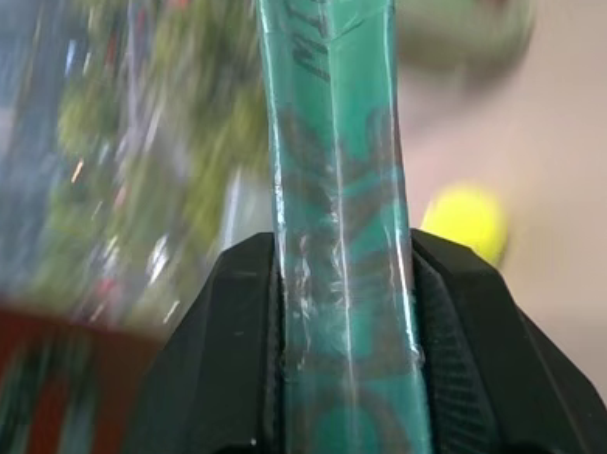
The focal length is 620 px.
(1) Does the surface at column 367, row 295 sit beyond the 0.1 m mark from the camera? Format: JSON
Solution: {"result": false}
(2) Please report the distance between the lens and the surface at column 242, row 257. Measure in meters. Format: JSON
Solution: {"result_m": 0.086}
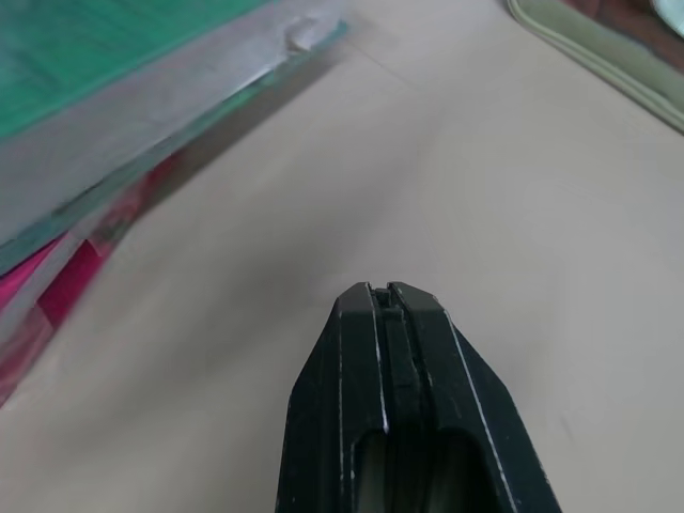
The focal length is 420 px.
(3) Does the surface at column 327, row 234 sit beyond the 0.08 m mark from the camera? Format: JSON
Solution: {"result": true}
(4) Please report the distance between the lens and the surface at column 408, row 343. Measure in meters. Format: JSON
Solution: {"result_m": 0.069}
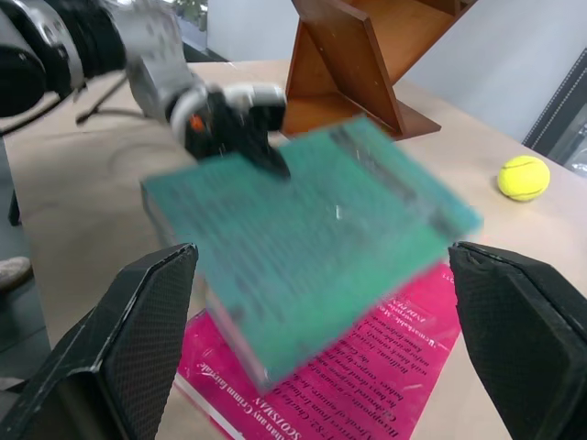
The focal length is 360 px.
(5) Does the surface at column 308, row 283 sit beyond the 0.5 m mark from the camera? Format: JSON
Solution: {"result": false}
(6) Please report the distance between the lens and the surface at column 559, row 152. Measure in meters. Format: JSON
Solution: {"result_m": 0.742}
